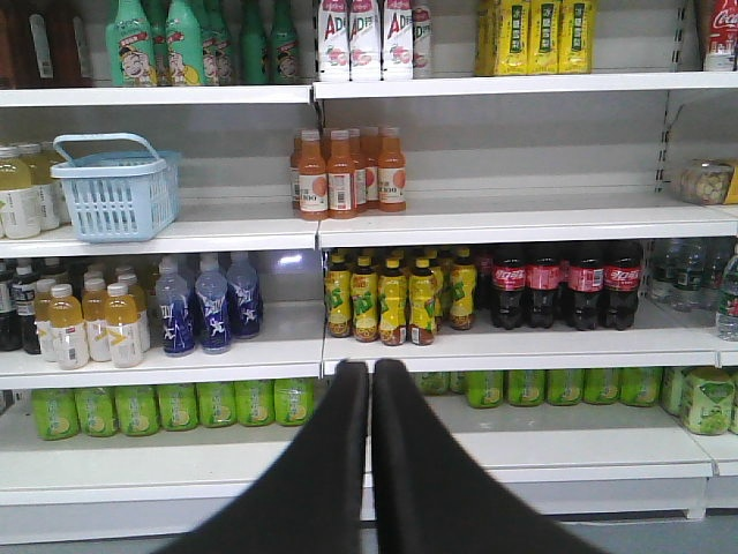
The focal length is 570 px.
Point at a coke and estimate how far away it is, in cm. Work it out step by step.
Location: (509, 270)
Endpoints: (493, 285), (524, 287)
Size in the image = sqrt((524 - 493)^2 + (287 - 285)^2) = 31 px
Actual size: about 7.2 cm
Depth = focal length * actual size / size in the image = 570 * 7.2 / 31 = 132.4 cm
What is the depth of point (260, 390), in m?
1.427
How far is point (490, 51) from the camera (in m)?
1.263
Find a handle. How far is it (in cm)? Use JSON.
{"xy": [132, 137], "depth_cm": 108.1}
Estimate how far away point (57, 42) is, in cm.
129.4
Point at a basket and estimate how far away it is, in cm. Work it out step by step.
Location: (121, 195)
Endpoints: (62, 187), (178, 187)
Size in the image = 178 - 62 = 116 px
Actual size: about 24.3 cm
Depth = focal length * actual size / size in the image = 570 * 24.3 / 116 = 119.4 cm
